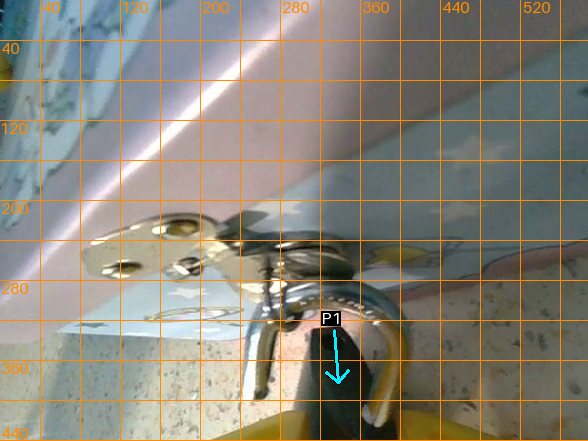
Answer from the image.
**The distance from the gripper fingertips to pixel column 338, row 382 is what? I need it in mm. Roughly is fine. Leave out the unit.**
11

